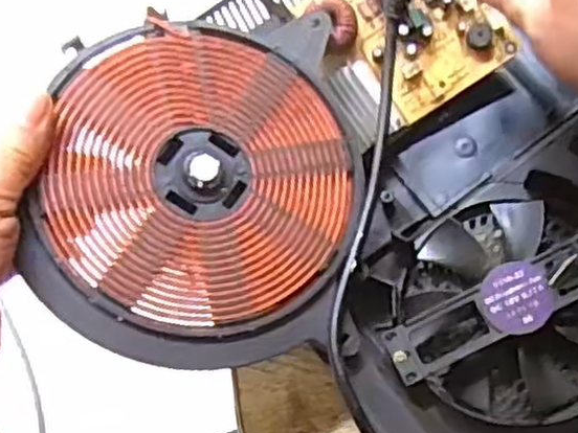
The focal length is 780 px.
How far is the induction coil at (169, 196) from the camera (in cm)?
36.6
